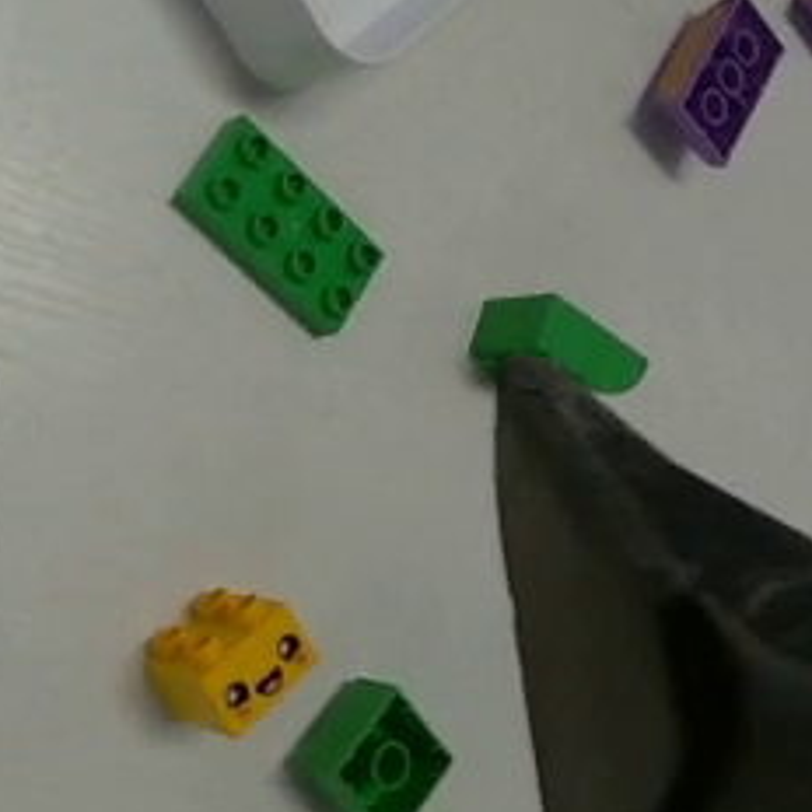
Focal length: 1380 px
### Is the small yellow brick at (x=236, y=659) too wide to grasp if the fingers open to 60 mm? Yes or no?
no

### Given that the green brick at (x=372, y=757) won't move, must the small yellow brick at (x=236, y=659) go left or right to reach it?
right

